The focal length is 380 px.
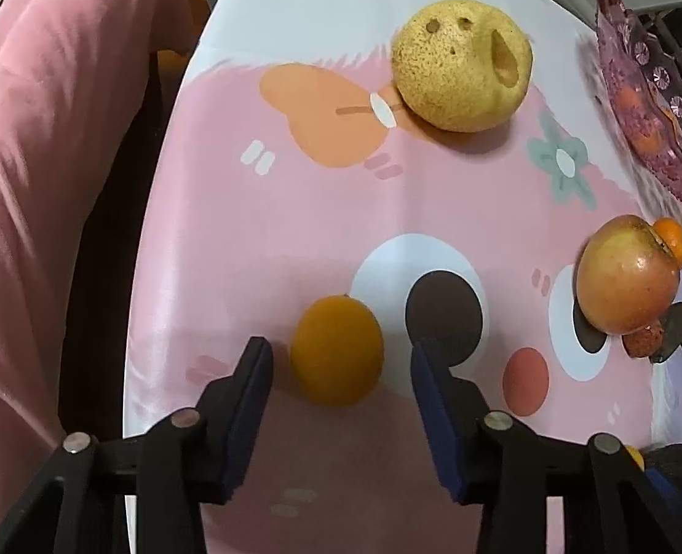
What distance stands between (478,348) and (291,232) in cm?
9.4

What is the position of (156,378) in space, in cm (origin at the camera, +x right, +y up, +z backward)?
(-6.1, -3.5, -11.4)

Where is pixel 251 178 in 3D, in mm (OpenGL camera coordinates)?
(-34, 37, -139)

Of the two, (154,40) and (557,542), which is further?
(154,40)

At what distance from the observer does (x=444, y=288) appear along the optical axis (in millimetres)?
157

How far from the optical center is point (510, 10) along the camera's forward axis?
0.25m

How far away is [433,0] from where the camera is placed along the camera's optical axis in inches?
8.23

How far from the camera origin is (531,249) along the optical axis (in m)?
0.18

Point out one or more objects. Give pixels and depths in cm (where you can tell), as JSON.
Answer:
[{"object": "small orange", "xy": [337, 350], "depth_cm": 11.3}, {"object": "pink glass dish", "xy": [665, 125]}]

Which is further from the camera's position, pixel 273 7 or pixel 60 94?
pixel 60 94

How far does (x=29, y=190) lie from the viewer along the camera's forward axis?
0.25 metres

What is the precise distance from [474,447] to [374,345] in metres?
0.05

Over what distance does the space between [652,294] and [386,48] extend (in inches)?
7.59

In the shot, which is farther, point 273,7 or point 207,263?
point 273,7

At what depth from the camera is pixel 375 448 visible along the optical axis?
0.13m

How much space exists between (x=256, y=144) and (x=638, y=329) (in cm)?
21.4

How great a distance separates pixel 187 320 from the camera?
0.12 meters

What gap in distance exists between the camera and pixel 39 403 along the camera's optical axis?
26.9cm
